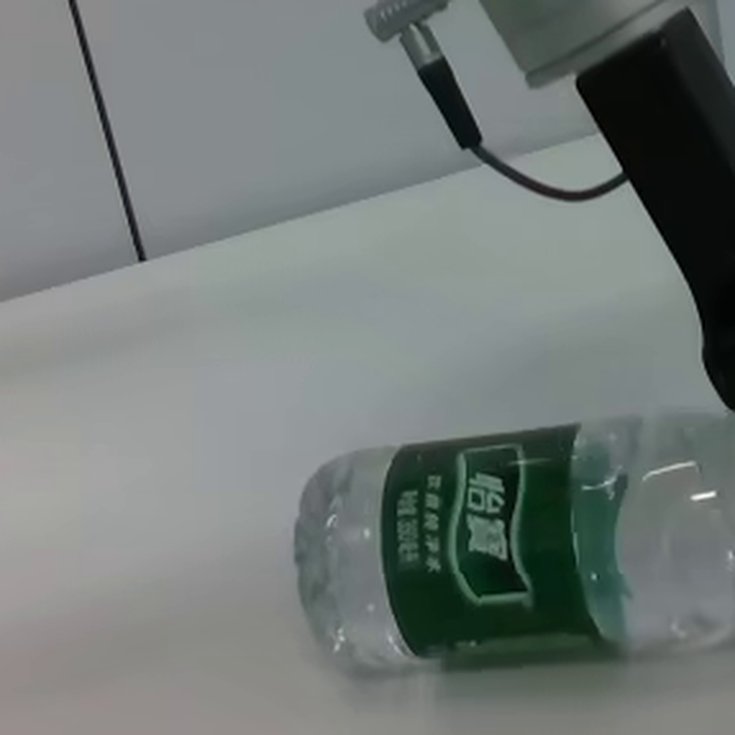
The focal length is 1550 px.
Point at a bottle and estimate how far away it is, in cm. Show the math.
Location: (621, 536)
Edges: (568, 428), (590, 650)
Size in the image = sqrt((590 - 568)**2 + (650 - 428)**2) = 223 px
Real size ~ 5.9 cm
Distance = focal length * real size / size in the image = 1550 * 5.9 / 223 = 41.0 cm
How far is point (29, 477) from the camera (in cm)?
60.4
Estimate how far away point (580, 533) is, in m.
0.407
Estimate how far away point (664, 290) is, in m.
0.687
